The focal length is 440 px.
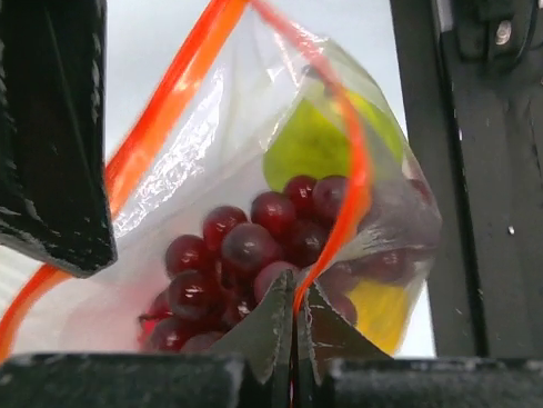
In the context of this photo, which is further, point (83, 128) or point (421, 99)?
point (421, 99)

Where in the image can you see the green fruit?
[308, 147]

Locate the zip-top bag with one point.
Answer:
(220, 158)

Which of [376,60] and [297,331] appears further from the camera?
[376,60]

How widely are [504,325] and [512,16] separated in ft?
0.851

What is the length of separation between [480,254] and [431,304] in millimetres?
59

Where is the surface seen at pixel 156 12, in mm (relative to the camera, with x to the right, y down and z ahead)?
(-118, -196, 463)

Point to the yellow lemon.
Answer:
(382,311)

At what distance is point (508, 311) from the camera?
0.338 m

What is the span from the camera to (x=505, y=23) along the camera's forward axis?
0.361 metres

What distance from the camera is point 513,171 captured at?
353 millimetres

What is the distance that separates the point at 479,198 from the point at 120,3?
1.339 feet

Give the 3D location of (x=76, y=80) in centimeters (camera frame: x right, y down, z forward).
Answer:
(-5.0, -3.2, 11.6)

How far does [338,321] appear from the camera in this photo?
94 millimetres

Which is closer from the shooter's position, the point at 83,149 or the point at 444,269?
the point at 83,149

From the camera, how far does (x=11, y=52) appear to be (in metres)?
0.104

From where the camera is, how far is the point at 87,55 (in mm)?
114

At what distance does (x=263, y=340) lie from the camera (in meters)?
0.085

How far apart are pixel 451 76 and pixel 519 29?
0.064 metres

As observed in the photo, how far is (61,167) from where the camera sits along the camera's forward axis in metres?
0.119
